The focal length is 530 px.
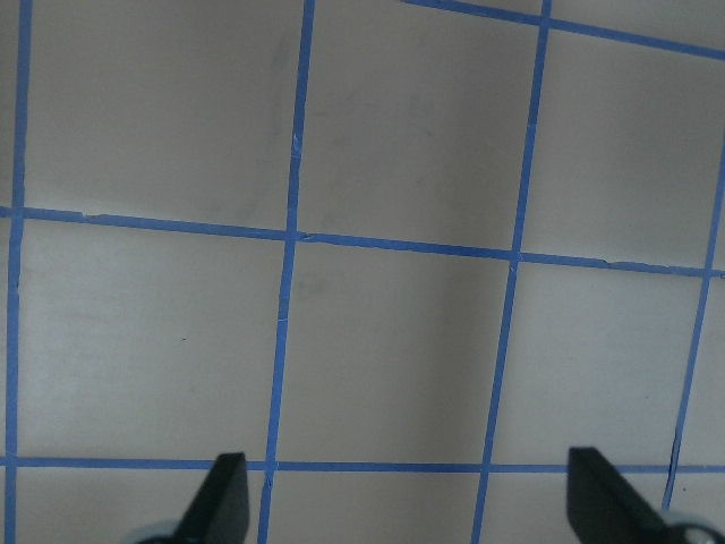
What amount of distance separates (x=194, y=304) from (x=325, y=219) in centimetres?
15.1

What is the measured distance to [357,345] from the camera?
538 mm

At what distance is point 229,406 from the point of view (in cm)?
52.5

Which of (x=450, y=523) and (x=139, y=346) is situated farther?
(x=450, y=523)

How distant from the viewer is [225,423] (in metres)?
0.526

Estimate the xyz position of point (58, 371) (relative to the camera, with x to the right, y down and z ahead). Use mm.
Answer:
(-288, 93, 494)

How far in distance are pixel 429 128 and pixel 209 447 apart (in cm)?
38.6

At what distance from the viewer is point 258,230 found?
507 millimetres

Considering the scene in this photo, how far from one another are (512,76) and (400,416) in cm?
36.7

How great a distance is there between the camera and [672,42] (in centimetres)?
55.1

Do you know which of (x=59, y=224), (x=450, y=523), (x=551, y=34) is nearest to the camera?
(x=59, y=224)

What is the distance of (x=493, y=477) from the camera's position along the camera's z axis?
1.914 feet

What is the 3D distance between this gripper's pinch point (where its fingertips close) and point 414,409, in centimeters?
40.9

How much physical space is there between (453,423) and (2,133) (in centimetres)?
51.4

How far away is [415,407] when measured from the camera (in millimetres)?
557

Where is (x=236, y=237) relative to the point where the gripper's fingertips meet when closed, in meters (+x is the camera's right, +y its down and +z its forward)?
(-0.135, -0.091, 0.345)

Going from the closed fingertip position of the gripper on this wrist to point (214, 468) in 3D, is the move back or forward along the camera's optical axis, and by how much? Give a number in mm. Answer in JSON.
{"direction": "back", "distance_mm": 25}

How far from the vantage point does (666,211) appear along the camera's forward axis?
22.62 inches

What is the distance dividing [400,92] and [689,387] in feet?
1.539

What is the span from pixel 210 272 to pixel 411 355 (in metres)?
0.220

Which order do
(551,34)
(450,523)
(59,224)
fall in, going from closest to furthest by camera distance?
(59,224) < (551,34) < (450,523)

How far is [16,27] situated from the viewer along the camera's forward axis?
451 mm

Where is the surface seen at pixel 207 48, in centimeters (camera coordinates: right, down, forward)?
(-14.3, -20.4, 47.9)

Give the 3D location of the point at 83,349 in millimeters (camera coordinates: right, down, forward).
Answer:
(-265, 73, 495)

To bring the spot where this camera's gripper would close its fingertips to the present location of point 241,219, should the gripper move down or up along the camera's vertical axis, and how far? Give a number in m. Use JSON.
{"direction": "up", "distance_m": 0.108}

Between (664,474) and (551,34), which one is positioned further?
(664,474)
